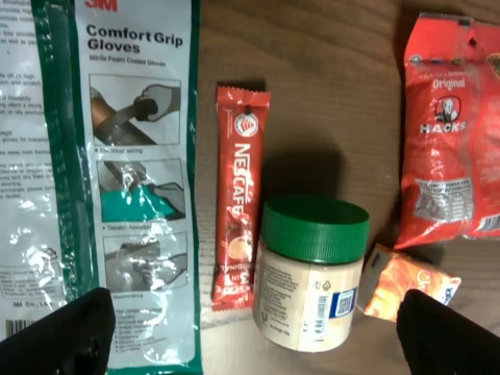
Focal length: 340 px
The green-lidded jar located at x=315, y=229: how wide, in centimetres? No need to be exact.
6 cm
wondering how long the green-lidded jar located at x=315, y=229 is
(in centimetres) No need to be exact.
10 cm
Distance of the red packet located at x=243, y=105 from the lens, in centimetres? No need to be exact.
21 cm
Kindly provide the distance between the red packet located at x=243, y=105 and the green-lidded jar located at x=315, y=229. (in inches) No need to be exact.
3 in
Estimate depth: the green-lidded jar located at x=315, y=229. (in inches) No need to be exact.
7 in
